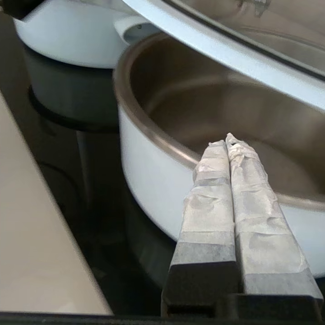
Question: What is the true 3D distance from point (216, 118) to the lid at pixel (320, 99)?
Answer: 26.9 cm

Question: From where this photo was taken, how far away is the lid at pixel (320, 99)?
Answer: 12.2 cm

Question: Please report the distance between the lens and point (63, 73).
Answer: 48.5 cm

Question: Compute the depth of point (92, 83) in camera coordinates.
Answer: 46.4 cm

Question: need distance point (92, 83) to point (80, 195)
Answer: 22.3 cm

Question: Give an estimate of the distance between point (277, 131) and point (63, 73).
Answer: 34.3 cm

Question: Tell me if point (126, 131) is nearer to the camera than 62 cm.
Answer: yes

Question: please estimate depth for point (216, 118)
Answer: 38.9 cm

